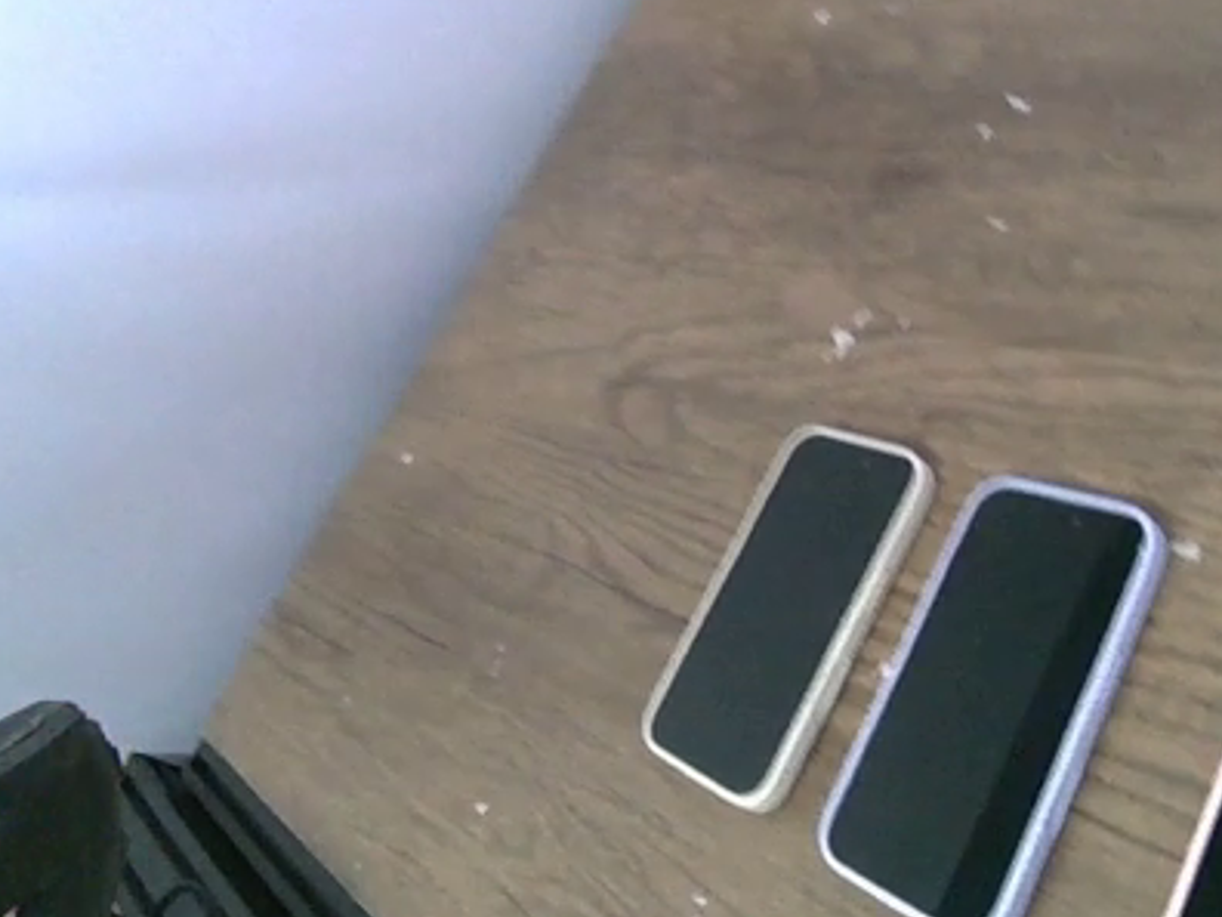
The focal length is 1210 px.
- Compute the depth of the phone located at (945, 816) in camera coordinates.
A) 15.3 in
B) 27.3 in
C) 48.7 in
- A)
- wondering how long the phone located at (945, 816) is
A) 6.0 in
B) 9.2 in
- A)
